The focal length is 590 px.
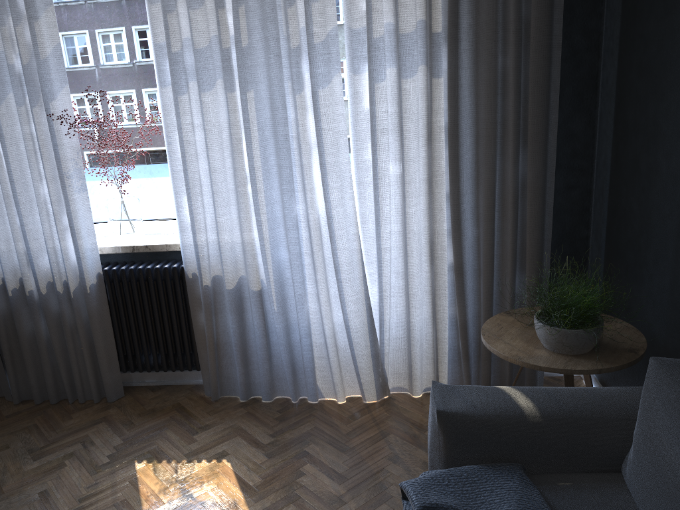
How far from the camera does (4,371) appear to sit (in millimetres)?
3273

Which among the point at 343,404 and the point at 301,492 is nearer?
the point at 301,492

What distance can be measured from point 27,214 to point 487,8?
2375 millimetres

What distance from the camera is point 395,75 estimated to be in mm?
2651

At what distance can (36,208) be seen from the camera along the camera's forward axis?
296 cm

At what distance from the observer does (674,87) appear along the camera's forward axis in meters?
2.07

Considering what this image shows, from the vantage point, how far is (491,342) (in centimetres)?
223

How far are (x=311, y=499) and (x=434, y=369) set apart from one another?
3.30ft

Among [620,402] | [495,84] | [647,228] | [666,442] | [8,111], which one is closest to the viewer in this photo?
[666,442]

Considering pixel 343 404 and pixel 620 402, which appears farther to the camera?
pixel 343 404

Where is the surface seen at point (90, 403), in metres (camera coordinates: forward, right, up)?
(3.22, -1.36, -0.76)

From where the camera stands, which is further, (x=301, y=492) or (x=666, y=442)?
(x=301, y=492)

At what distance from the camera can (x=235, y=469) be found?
2570 millimetres

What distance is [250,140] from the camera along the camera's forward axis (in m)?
2.73

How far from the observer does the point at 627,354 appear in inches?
81.5

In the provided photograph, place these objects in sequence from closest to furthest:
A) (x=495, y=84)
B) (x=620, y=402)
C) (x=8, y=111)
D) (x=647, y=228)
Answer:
(x=620, y=402)
(x=647, y=228)
(x=495, y=84)
(x=8, y=111)

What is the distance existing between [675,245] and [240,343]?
2009 millimetres

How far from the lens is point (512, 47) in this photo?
2.53 meters

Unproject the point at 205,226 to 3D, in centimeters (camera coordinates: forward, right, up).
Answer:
(289, -66, 18)

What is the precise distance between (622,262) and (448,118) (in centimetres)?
100

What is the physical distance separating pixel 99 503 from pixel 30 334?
1.17 m

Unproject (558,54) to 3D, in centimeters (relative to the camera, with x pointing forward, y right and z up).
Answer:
(259, 96, 92)

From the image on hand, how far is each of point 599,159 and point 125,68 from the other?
2444 millimetres
